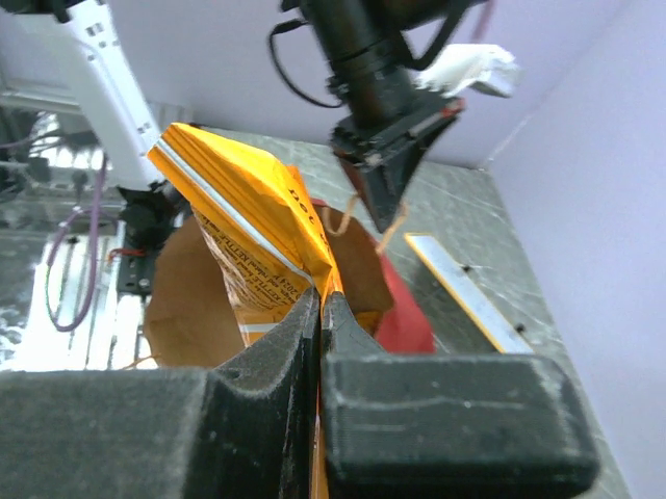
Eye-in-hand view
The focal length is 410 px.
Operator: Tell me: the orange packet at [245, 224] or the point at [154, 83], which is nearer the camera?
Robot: Pretty sure it's the orange packet at [245, 224].
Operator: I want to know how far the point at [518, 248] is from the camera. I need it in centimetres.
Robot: Estimated at 91.9 centimetres.
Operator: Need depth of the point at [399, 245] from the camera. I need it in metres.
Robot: The point at [399, 245] sits about 0.792 metres away.
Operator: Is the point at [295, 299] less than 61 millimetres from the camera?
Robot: no
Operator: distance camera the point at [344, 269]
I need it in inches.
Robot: Roughly 14.0 inches from the viewpoint.
